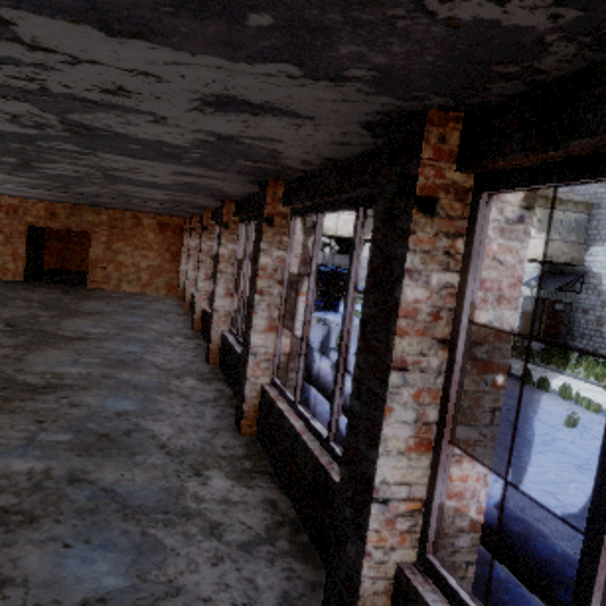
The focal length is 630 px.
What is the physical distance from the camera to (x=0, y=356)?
10734mm

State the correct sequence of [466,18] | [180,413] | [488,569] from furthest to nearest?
[180,413] → [488,569] → [466,18]

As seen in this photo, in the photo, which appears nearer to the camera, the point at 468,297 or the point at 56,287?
the point at 468,297

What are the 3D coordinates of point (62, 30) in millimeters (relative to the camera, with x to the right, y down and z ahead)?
(-1026, -1145, 2685)

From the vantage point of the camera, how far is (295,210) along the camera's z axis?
24.8 feet

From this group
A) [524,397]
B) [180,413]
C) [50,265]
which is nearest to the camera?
[180,413]

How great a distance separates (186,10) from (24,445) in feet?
18.5

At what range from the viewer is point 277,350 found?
7.84m

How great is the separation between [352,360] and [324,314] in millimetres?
15704

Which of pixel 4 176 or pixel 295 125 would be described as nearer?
pixel 295 125

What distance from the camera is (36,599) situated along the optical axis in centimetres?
389

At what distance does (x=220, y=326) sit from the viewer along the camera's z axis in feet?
40.3

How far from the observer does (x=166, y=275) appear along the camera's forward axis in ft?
84.4

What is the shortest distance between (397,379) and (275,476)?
3.57 m

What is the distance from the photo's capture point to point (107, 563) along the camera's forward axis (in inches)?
175

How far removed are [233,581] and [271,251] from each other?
14.0 feet

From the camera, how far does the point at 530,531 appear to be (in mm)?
5871

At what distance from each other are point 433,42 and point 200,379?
9051mm

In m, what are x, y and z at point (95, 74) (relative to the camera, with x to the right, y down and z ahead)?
(-1.11, -1.21, 3.37)

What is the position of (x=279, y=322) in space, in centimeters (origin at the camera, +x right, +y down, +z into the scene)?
(-31, 27, 782)

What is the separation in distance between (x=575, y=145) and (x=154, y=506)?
4539mm

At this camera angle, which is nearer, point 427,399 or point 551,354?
point 427,399

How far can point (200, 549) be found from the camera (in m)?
4.83
